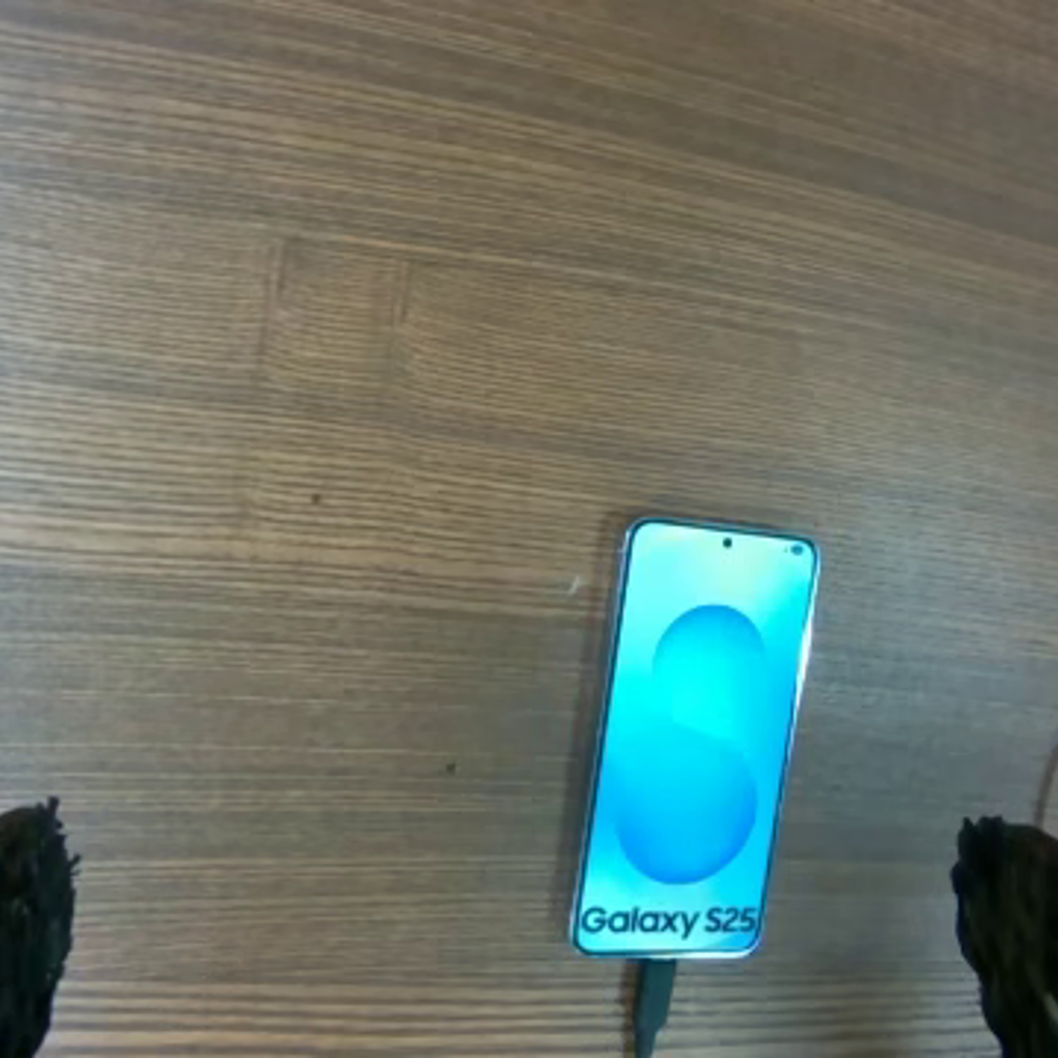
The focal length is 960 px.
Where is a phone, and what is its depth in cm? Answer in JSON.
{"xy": [712, 642], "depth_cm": 31.3}
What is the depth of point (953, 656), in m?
0.352
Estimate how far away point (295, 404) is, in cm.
27.8
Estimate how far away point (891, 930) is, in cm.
35.5
